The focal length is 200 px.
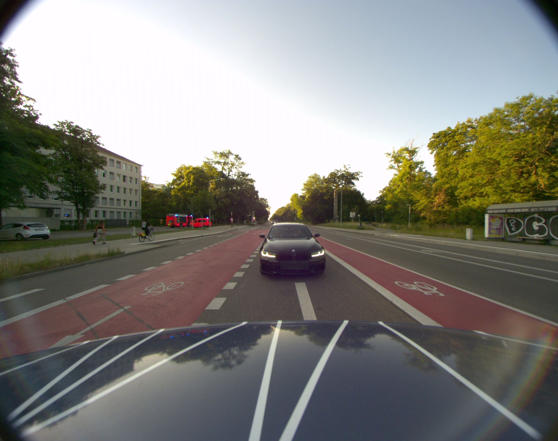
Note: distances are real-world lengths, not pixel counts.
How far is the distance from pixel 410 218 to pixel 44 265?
43.9 metres

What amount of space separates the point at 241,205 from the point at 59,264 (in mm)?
52304

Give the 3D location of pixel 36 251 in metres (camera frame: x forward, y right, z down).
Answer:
(10.07, -12.51, 1.49)

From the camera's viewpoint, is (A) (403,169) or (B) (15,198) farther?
(A) (403,169)

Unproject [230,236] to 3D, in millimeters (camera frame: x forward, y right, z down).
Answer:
(20786, -5287, 1487)

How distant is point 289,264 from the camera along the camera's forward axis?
5.01 metres

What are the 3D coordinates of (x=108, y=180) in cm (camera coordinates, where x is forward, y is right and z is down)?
(4737, -4144, -1026)

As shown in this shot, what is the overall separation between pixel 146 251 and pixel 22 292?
6.13 meters

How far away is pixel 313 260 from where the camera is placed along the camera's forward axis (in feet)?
16.9

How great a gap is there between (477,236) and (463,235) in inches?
38.0

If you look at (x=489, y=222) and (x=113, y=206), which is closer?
(x=489, y=222)

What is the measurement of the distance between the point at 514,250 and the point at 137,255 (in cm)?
2055

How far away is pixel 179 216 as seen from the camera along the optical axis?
4506 centimetres

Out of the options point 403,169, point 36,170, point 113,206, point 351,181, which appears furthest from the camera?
point 351,181

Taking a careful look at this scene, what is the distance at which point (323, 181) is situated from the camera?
2759 inches

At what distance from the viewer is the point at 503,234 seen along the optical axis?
57.7 ft

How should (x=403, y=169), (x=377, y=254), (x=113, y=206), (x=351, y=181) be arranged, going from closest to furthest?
(x=377, y=254) < (x=403, y=169) < (x=113, y=206) < (x=351, y=181)

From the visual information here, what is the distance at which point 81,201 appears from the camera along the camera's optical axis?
30.2m

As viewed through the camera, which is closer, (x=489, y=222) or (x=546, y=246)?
(x=546, y=246)

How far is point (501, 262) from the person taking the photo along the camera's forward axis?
8.54m

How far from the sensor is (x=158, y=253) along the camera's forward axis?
1097 cm

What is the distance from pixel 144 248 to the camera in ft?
40.1

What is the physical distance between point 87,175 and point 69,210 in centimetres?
1762
